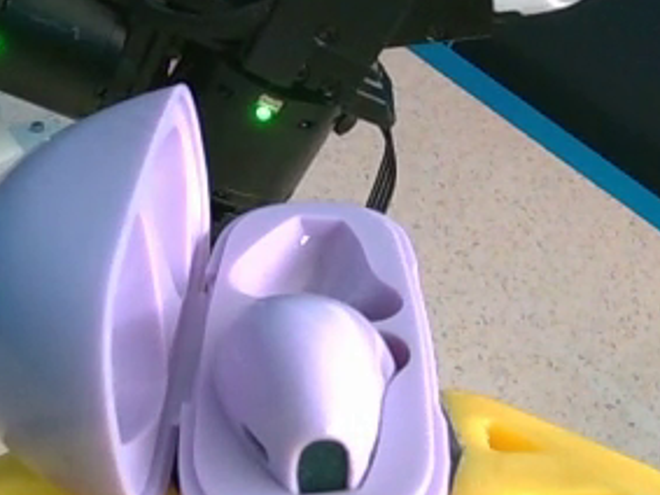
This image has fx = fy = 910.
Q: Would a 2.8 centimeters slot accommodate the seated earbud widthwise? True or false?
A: True
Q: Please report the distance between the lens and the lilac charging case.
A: 6.2 centimeters
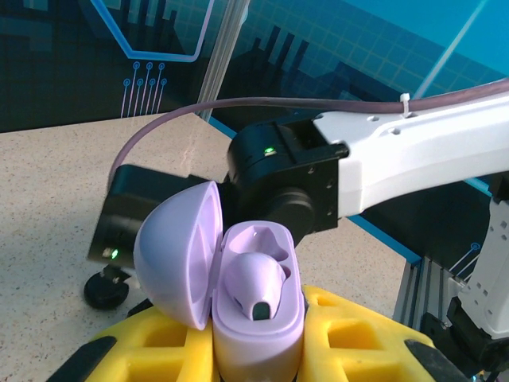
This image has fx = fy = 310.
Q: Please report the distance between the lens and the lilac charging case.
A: 6.7 centimeters
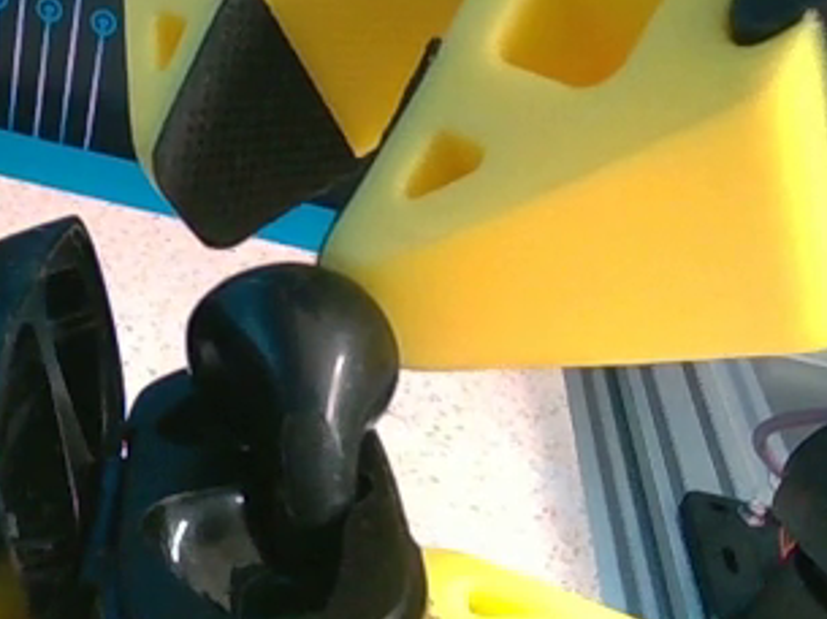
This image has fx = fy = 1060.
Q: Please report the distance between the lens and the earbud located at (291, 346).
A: 7.0 centimeters
